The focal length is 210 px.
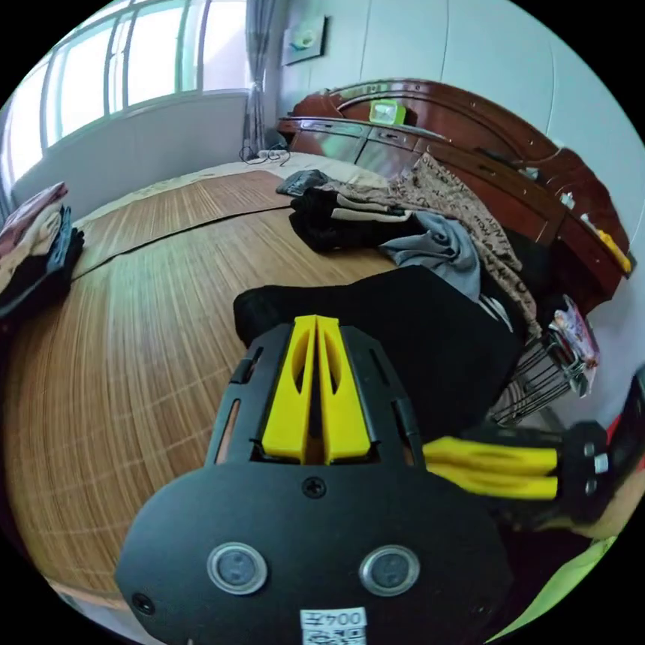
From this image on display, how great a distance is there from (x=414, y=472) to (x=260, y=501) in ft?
0.140

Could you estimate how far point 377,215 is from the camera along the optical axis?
48.5 cm

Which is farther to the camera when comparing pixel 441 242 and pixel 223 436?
pixel 441 242

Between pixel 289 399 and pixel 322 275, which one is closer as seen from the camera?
pixel 289 399

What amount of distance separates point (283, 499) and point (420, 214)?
0.616 meters

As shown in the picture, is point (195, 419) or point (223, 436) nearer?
point (223, 436)

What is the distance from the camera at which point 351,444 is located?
0.062m

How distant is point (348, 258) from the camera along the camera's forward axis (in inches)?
18.19

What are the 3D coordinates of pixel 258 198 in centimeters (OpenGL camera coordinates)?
(-23.2, 45.6, -67.6)

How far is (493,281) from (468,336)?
0.971 ft

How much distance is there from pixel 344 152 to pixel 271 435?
4.723 feet

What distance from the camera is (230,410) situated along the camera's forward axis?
69mm

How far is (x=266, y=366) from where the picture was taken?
8.7 centimetres

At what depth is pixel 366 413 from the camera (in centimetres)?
7.1

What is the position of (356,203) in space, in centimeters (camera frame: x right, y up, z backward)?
(8.8, 30.4, -48.9)

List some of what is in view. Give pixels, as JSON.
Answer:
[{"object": "bed mat", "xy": [124, 346]}]

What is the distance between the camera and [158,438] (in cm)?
18.9

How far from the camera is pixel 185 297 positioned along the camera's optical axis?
13.31 inches
